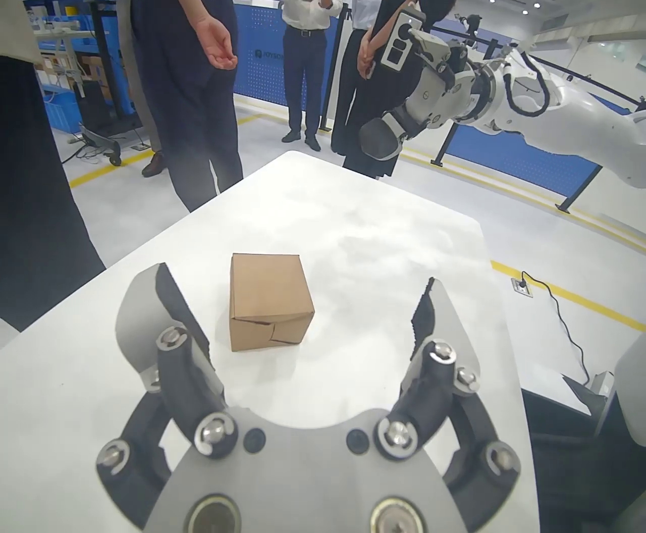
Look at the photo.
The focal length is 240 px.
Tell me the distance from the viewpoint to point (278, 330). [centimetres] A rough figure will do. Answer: 26
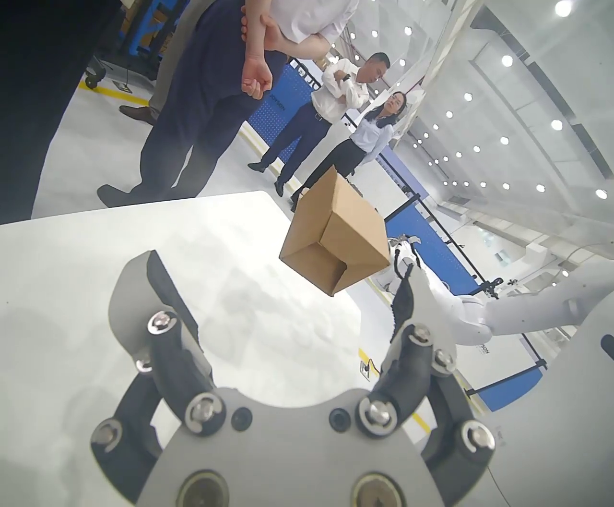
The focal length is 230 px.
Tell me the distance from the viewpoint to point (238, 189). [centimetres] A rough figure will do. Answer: 209
